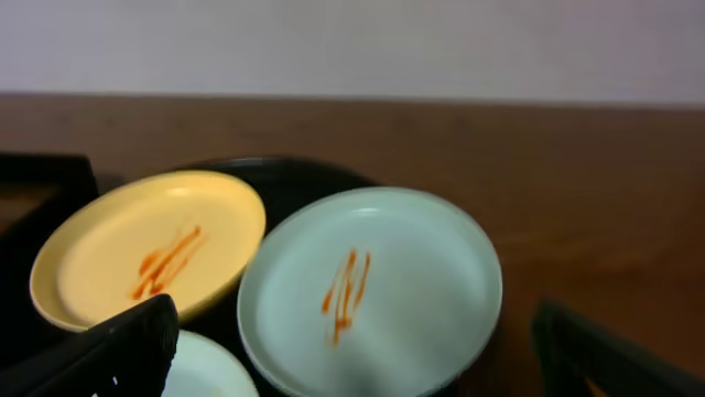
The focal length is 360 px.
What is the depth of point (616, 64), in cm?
53.0
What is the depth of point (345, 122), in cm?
52.3
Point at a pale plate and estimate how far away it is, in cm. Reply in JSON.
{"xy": [414, 338], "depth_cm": 24.3}
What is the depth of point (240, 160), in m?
0.400
